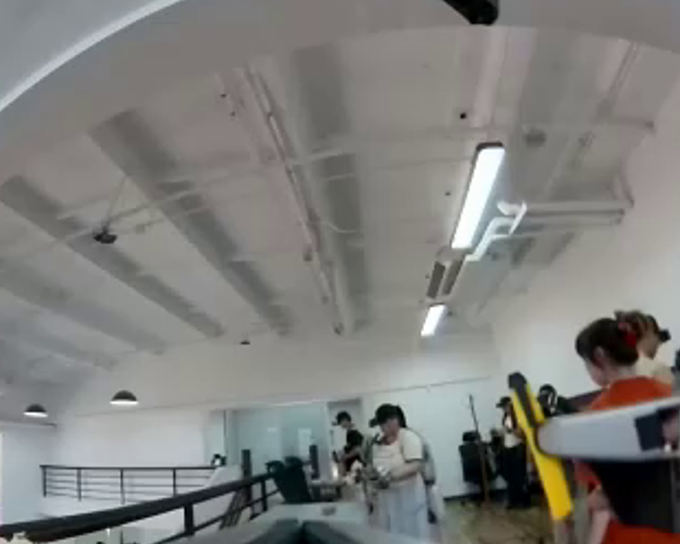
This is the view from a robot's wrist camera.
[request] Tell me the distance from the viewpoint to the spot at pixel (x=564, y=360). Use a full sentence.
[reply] From the lens, the spot at pixel (x=564, y=360) is about 3.75 metres away.
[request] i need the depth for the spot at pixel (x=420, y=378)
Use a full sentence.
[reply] The spot at pixel (x=420, y=378) has a depth from the camera of 5.71 metres.
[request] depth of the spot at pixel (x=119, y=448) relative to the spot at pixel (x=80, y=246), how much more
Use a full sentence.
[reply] The depth of the spot at pixel (x=119, y=448) exceeds that of the spot at pixel (x=80, y=246) by 1.82 metres.
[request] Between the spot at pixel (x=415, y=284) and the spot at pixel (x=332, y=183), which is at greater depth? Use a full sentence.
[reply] Of the spot at pixel (x=415, y=284) and the spot at pixel (x=332, y=183), the one farther from the camera is the spot at pixel (x=415, y=284).
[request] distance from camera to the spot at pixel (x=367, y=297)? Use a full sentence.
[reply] The depth at the spot at pixel (x=367, y=297) is 5.32 metres.
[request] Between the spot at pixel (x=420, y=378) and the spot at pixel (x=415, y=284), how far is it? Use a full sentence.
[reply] The actual distance between the spot at pixel (x=415, y=284) and the spot at pixel (x=420, y=378) is close to 1.84 metres.
